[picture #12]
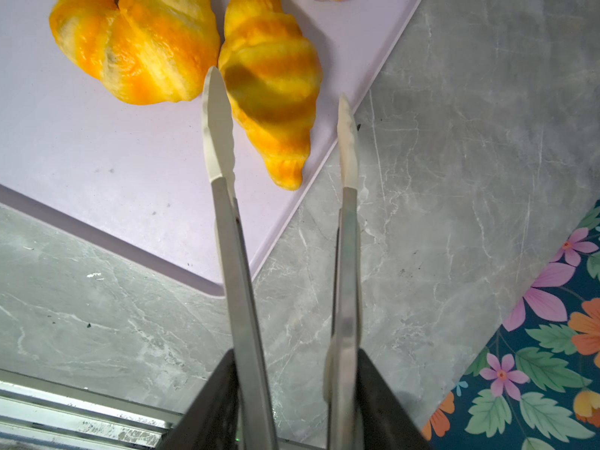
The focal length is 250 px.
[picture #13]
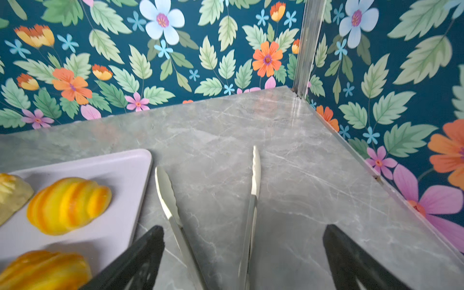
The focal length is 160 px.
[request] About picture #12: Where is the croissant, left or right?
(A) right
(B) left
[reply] (B)
